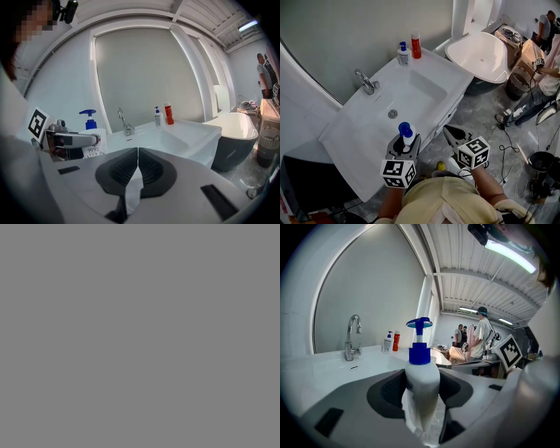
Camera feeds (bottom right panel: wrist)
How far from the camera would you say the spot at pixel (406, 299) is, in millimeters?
About 1002 millimeters.
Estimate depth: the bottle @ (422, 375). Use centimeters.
About 8.0 centimeters.
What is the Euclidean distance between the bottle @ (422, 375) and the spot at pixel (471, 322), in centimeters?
About 492.3 centimeters.
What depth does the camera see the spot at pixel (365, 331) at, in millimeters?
About 517 millimeters.
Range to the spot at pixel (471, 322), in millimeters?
About 3595 millimeters.
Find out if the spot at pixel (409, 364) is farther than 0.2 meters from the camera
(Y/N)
N.
